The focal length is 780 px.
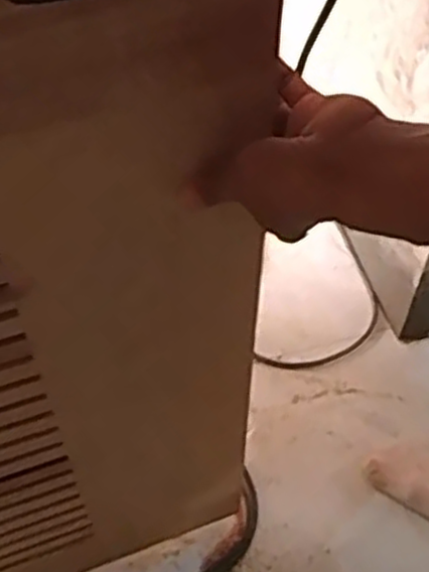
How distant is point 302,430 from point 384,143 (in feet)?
2.503

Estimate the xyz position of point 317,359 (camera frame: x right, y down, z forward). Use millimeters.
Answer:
(155, 110, 1165)

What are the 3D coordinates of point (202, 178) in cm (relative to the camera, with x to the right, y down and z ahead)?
(-0.7, -6.6, 48.1)

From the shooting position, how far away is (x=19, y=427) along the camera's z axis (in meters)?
0.639

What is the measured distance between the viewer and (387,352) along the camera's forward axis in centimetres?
117.6

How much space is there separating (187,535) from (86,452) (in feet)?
1.098

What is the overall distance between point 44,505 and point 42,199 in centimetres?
40.4

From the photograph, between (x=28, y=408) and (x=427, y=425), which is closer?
(x=28, y=408)

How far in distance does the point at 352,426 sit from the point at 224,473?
1.014 ft

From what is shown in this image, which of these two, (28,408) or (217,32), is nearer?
(217,32)

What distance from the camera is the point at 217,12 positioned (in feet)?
1.338

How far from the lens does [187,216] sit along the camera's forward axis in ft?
1.661

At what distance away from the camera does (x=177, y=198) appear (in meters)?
0.491

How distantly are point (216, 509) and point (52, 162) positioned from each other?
616mm

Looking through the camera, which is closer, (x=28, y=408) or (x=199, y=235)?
(x=199, y=235)

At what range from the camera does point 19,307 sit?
1.713 feet

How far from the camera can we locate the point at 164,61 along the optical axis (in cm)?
41.9

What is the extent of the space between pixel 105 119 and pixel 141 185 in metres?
0.056

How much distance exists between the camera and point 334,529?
1.003 metres

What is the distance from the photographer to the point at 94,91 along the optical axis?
41.5 cm

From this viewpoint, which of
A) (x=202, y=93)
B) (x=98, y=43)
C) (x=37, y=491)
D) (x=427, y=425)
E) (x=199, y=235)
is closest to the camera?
(x=98, y=43)

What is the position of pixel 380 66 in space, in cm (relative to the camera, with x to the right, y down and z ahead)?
(22.8, -30.1, 107.0)

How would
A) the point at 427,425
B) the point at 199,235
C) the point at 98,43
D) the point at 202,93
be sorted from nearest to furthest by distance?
the point at 98,43 < the point at 202,93 < the point at 199,235 < the point at 427,425
